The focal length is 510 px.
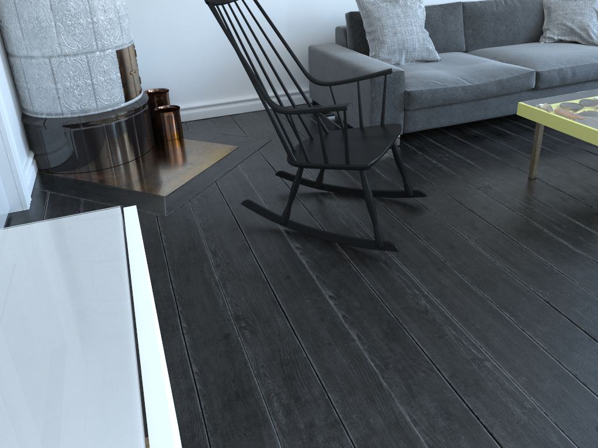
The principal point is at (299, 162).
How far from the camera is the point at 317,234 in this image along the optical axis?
7.34ft

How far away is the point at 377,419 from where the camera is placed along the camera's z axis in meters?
1.39

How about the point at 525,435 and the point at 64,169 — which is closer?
the point at 525,435

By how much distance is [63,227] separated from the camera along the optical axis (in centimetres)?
950

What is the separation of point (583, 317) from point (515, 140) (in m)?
1.67

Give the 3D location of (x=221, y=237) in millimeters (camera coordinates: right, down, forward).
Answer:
(-347, 331, 2286)

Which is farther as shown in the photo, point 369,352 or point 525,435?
point 369,352

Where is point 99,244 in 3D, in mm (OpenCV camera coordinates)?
(-3717, 1518, 9584)

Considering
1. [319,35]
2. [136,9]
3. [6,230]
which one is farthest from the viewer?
[6,230]

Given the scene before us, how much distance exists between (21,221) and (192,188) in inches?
32.7

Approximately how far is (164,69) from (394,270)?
237 centimetres

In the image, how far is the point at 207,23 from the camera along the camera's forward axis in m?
3.63

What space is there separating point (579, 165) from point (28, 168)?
3018 millimetres

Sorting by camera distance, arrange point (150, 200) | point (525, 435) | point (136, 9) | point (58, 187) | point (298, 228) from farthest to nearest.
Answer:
1. point (136, 9)
2. point (58, 187)
3. point (150, 200)
4. point (298, 228)
5. point (525, 435)

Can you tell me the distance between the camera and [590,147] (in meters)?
3.02

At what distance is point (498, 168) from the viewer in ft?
9.26

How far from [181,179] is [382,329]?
156 cm

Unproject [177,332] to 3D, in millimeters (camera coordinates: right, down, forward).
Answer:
(-408, 573, 1732)

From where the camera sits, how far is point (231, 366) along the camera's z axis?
158 cm

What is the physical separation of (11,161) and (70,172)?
1.69 ft

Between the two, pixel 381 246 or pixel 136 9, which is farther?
pixel 136 9

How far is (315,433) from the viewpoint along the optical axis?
1355 mm

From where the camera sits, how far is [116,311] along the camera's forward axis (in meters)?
9.22
